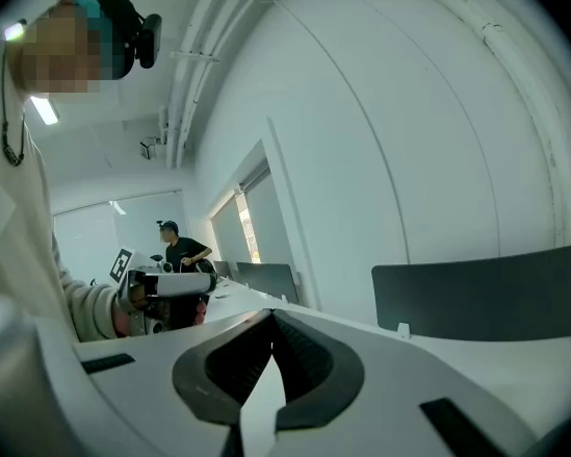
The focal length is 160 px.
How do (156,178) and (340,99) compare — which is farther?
(156,178)

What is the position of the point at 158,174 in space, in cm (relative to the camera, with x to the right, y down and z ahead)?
(-209.0, -92.2, 206.2)

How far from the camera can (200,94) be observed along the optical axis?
121.6 centimetres

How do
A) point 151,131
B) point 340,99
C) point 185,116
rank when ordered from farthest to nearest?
point 151,131, point 185,116, point 340,99

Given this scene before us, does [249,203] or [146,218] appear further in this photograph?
[146,218]

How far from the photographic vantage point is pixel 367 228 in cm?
56.8

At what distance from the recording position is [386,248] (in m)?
0.523

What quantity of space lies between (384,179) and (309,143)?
0.380 m

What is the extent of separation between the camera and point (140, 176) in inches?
73.57

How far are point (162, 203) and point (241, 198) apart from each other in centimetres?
159.2

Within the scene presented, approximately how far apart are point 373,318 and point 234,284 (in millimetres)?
1339

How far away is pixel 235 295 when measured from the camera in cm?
120.9

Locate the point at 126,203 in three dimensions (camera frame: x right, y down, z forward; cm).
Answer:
(-241.7, -40.2, 170.5)

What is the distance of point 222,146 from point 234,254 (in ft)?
4.327

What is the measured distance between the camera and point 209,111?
5.211 ft

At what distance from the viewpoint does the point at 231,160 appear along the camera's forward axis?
1.302 m

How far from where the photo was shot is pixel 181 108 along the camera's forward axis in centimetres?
136.0

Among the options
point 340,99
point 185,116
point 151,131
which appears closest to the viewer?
point 340,99

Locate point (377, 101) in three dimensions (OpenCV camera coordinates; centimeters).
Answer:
(33.1, -44.6, 43.1)

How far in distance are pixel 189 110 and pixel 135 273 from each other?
2038mm

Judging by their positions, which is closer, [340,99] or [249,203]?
[340,99]

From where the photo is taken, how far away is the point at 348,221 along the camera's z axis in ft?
2.043

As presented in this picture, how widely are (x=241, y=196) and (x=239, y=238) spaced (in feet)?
1.682
